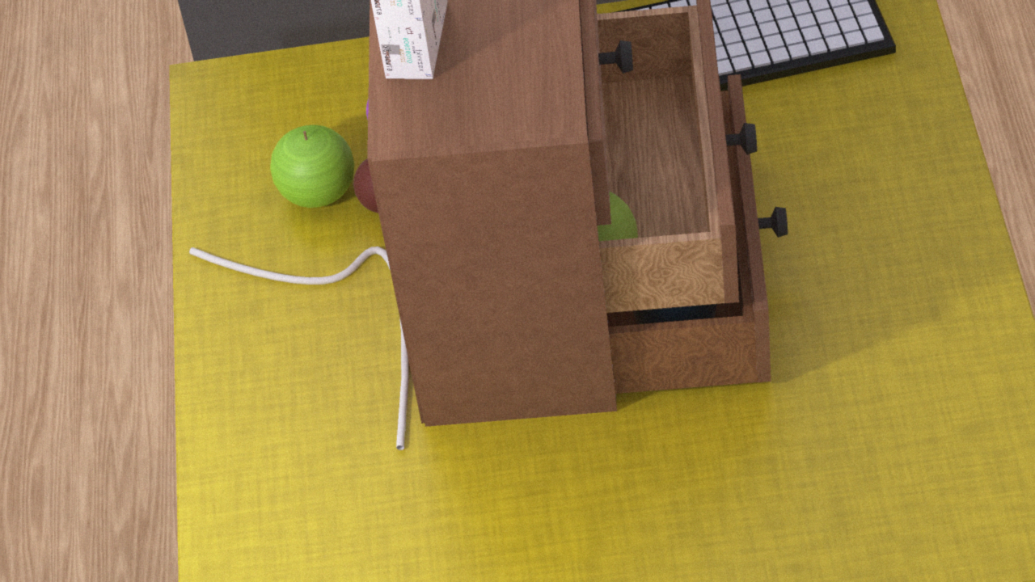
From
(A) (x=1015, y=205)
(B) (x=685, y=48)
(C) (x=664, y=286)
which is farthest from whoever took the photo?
(A) (x=1015, y=205)

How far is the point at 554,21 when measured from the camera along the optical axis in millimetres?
2093

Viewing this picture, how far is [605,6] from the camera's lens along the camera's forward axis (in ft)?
8.512

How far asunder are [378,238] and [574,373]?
0.297 metres

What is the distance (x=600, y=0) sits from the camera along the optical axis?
2892 mm

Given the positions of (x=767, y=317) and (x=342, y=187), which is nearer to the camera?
(x=767, y=317)

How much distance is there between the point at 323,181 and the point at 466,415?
0.292 meters

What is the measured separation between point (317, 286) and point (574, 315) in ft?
1.078

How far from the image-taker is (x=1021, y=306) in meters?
2.290

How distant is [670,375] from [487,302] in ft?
0.653

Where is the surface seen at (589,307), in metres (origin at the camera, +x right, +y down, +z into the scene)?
(0.061, 0.014, 2.150)

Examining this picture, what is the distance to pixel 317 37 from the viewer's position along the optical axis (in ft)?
9.485

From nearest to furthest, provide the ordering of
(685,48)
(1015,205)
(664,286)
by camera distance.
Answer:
(664,286), (685,48), (1015,205)

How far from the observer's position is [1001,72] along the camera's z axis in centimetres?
351.9

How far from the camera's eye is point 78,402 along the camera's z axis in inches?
129.74

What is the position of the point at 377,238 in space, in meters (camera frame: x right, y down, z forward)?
(-0.132, -0.050, 2.419)

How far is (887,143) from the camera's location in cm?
243.5

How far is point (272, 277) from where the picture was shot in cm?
239.3

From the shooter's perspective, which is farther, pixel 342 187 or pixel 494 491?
pixel 342 187

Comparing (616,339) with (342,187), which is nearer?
(616,339)

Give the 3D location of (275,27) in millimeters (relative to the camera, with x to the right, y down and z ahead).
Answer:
(-271, -295, 2874)

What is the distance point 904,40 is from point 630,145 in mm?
377

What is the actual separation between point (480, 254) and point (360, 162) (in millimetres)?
420
